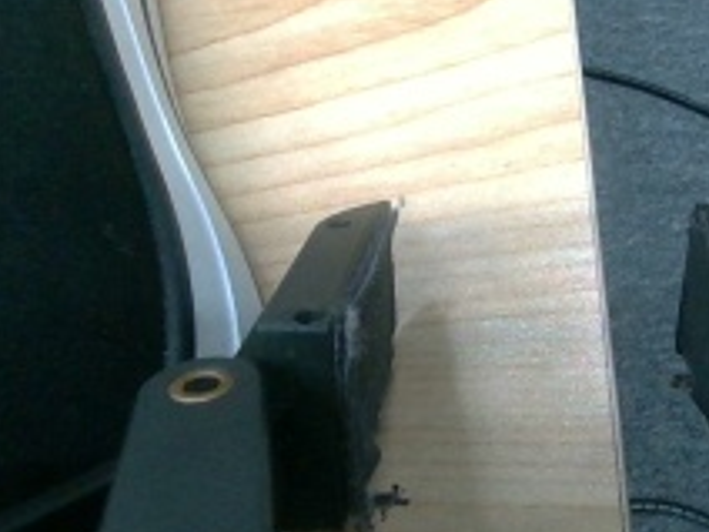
Depth estimate for pixel (540, 162), please. Tell me briefly.
Answer: It's roughly 120 millimetres from the lens.
i need the depth for pixel (292, 316)
Tell me briefly.
Answer: The camera is 73 millimetres from pixel (292, 316).
Find the depth of pixel (279, 249). Tell me briefly.
Answer: About 126 millimetres.
